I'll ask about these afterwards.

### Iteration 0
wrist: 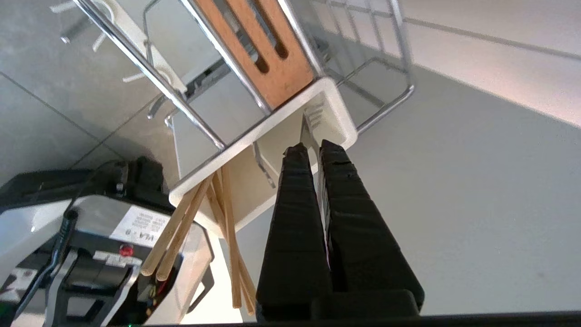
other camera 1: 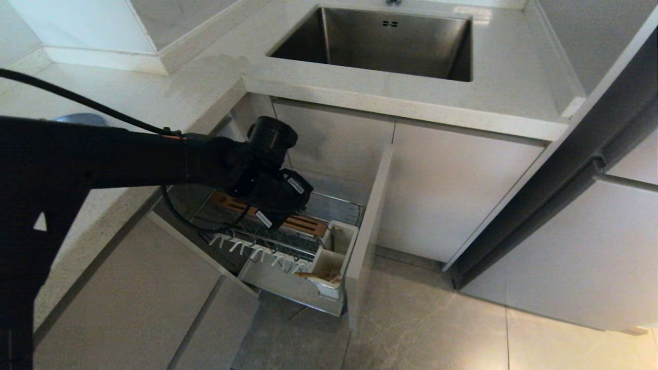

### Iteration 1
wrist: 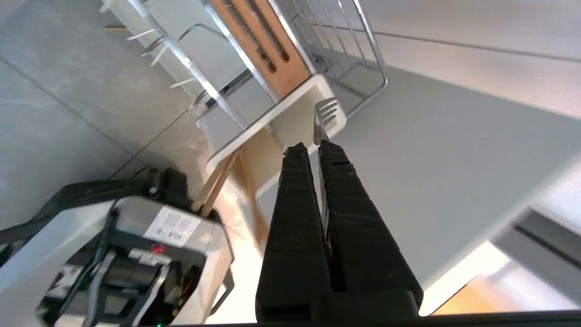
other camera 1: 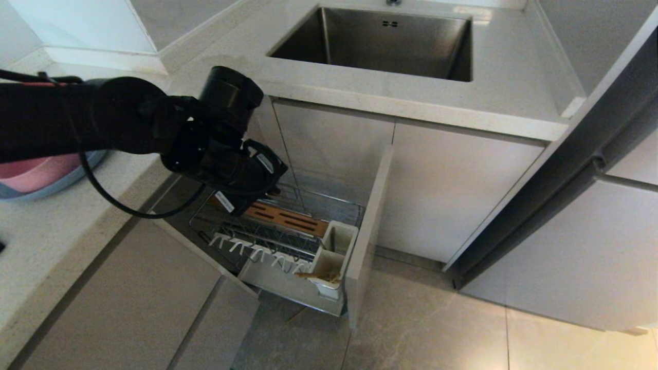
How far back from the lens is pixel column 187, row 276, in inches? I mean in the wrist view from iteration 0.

29.8

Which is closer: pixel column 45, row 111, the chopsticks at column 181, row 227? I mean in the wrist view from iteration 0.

chopsticks at column 181, row 227

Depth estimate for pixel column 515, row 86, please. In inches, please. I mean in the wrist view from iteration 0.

13.0

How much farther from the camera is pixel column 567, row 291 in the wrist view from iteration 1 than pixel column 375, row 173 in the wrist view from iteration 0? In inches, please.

7.6

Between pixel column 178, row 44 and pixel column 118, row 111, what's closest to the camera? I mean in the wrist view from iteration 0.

pixel column 178, row 44

